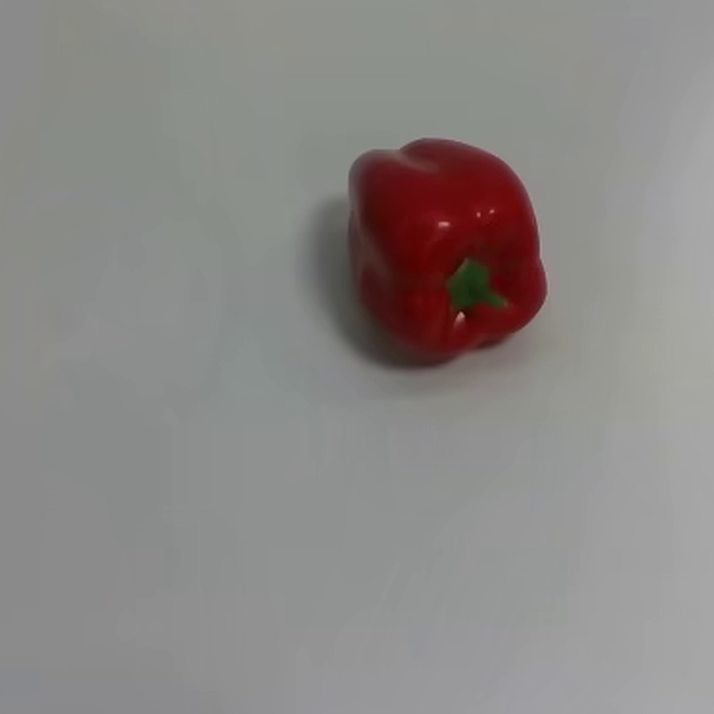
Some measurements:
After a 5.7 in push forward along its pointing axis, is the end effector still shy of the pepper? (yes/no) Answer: Yes
